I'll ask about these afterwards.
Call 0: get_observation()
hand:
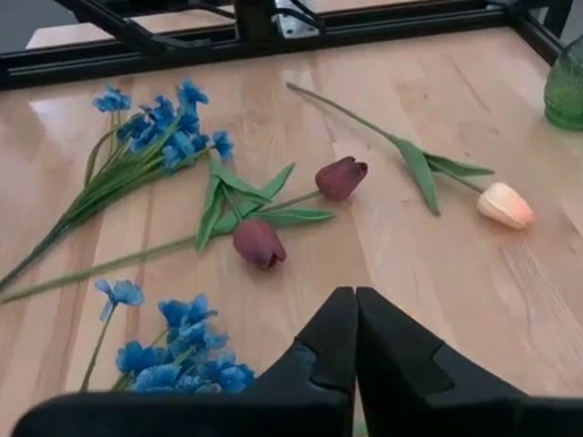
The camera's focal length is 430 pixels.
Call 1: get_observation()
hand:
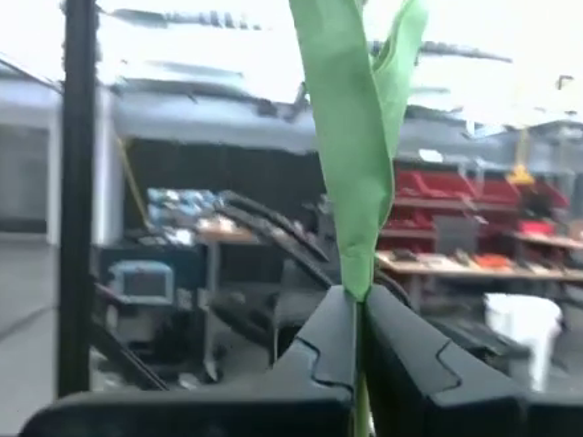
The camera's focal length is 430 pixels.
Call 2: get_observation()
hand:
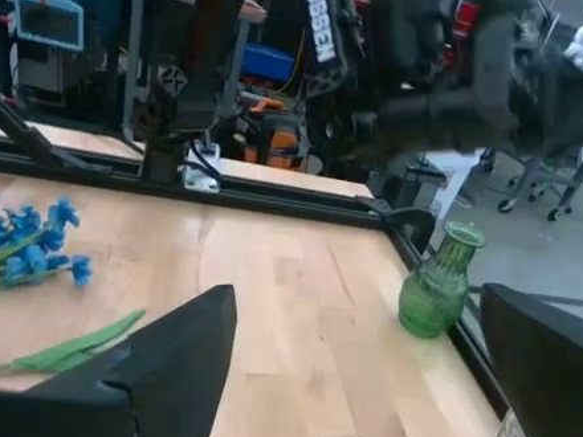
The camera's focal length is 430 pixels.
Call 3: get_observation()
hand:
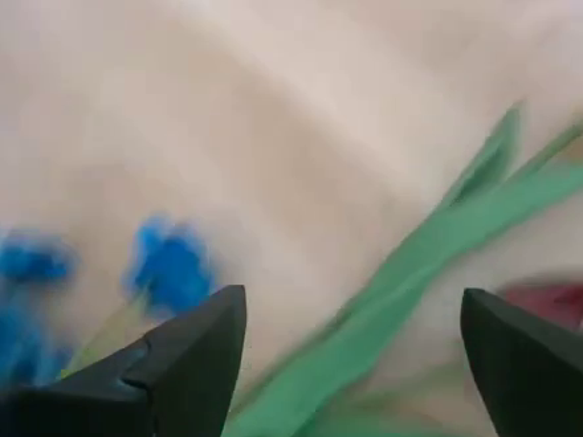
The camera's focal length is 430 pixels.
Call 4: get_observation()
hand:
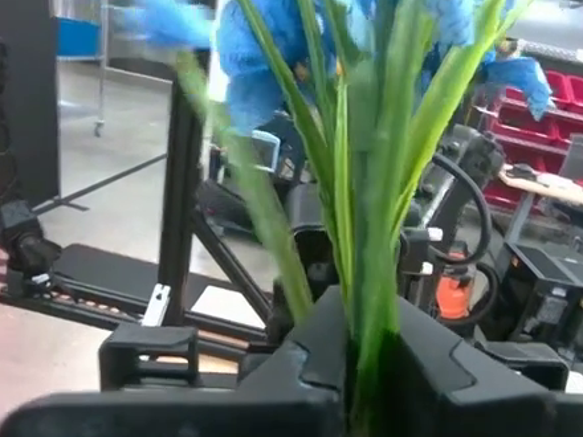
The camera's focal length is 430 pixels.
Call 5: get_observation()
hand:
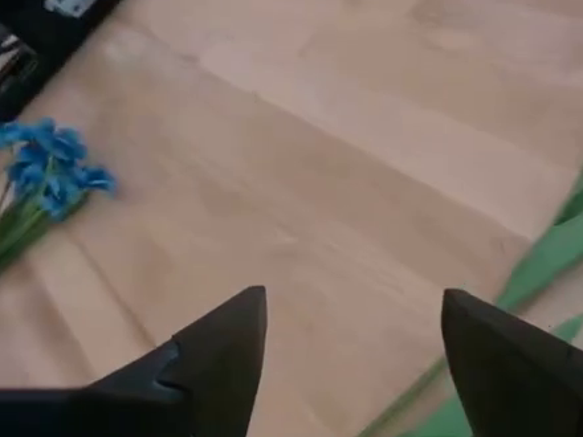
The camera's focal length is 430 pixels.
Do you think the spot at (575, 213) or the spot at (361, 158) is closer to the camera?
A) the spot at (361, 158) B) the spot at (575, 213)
B
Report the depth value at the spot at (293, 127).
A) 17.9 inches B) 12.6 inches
B
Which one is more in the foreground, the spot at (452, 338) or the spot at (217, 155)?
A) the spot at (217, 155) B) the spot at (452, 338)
B
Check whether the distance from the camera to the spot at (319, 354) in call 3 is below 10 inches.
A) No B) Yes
B
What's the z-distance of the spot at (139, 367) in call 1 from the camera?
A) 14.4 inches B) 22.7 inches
B
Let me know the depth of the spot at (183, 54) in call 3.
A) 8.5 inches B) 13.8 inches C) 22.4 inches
A
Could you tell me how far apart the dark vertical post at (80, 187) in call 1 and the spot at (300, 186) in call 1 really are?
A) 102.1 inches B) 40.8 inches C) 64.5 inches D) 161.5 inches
D
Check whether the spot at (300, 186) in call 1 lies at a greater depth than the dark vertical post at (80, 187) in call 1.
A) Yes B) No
A
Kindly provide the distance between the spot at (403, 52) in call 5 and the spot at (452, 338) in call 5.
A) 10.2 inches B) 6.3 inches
A
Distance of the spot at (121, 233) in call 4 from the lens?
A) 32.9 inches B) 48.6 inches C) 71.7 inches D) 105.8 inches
D
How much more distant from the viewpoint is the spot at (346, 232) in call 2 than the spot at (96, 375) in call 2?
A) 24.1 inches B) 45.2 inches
A
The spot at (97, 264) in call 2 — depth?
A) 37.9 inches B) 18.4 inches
B
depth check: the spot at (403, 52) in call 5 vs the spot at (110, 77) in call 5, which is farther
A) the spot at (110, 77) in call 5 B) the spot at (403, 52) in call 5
A
